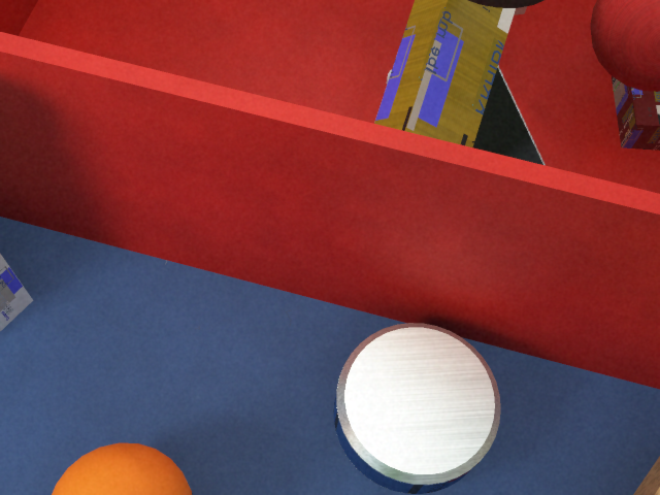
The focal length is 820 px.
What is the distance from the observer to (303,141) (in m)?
0.34

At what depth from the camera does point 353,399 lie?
417 millimetres

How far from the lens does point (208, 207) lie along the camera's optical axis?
41.1cm

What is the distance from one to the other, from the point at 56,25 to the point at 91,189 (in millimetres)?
185

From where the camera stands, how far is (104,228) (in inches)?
18.39

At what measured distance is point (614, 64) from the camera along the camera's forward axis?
0.49m

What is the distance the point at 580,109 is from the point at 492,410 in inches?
9.12

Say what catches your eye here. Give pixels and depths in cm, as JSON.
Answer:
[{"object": "can", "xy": [416, 407], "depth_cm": 41.7}]

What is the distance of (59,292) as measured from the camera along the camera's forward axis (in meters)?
0.47

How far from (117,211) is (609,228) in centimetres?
25.4

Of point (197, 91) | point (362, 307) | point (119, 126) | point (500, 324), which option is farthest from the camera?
point (362, 307)

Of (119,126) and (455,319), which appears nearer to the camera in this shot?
(119,126)

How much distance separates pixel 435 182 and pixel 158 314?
20.4 cm

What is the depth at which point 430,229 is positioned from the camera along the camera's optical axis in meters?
0.37

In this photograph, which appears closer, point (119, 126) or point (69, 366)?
point (119, 126)

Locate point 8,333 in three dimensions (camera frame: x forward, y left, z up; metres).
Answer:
(0.460, 0.180, -0.048)

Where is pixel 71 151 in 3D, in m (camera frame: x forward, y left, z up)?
(0.396, 0.124, 0.046)

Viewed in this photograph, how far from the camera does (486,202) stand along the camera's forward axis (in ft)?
1.12
